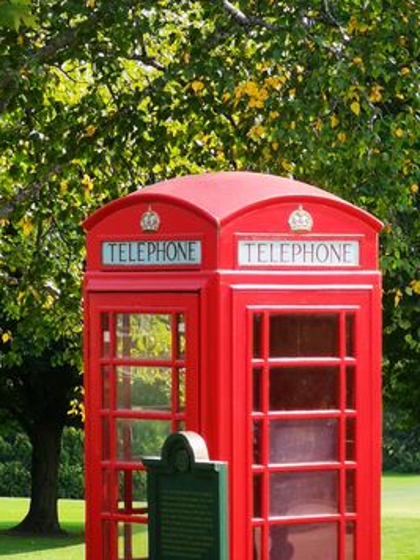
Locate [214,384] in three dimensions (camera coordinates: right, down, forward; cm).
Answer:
(2, 52, 858)

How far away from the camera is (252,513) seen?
8800mm

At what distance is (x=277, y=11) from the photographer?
42.6 feet

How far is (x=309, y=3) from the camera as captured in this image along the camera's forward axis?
1252 cm

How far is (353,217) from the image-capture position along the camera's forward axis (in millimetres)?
9257

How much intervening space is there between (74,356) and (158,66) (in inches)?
235

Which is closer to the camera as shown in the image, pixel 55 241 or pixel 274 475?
pixel 274 475

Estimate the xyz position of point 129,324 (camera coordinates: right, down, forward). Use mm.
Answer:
(-426, 238, 9139)

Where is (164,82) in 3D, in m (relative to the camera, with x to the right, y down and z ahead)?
(-0.36, -1.53, 13.62)

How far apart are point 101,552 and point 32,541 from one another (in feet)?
67.9

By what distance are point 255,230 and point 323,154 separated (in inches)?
156

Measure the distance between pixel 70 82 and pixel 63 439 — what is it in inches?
883

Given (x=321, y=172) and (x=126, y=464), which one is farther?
(x=321, y=172)

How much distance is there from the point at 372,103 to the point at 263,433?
5.33 m

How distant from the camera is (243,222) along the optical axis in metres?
8.78

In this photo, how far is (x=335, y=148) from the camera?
42.7ft

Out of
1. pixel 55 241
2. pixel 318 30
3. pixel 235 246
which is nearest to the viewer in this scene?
pixel 235 246

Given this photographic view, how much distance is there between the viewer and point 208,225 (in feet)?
28.6

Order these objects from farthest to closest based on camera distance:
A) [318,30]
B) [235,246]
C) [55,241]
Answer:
[55,241], [318,30], [235,246]

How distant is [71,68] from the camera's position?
16.1 m

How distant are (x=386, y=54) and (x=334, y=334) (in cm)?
457

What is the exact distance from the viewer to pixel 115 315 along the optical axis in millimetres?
9191
